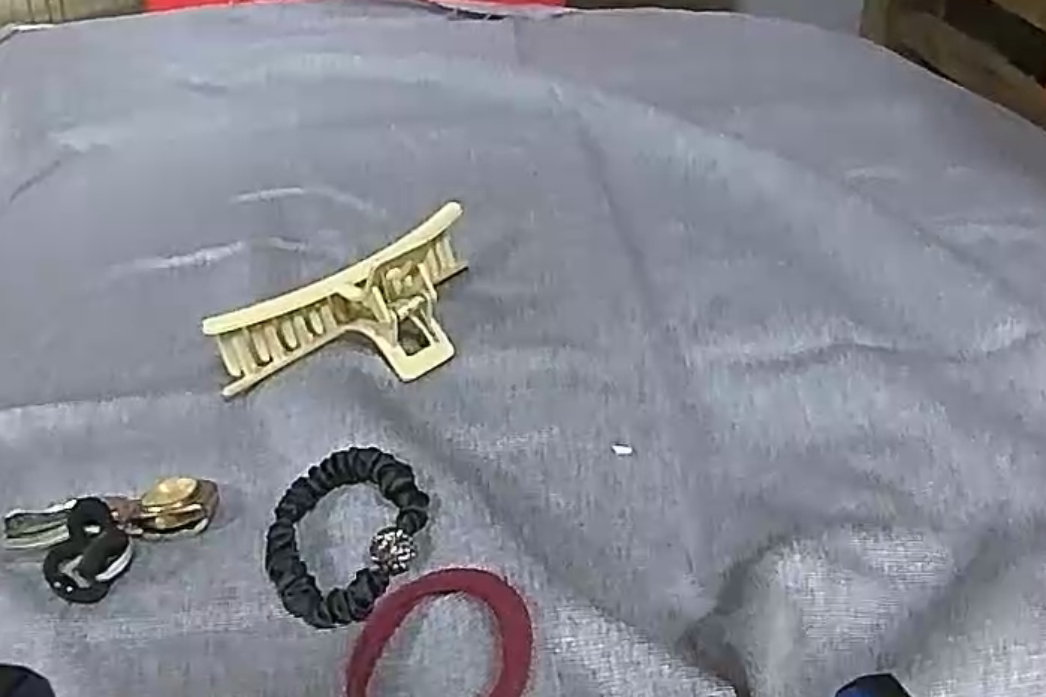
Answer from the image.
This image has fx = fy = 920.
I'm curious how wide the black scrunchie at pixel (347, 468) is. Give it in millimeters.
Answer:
Approx. 56 mm.
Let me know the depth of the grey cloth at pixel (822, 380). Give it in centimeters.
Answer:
Approx. 32 cm.
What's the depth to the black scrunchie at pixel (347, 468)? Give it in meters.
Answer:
Approx. 0.29 m.
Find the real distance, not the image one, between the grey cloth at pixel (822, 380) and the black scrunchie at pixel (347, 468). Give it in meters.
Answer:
Approx. 0.18 m.
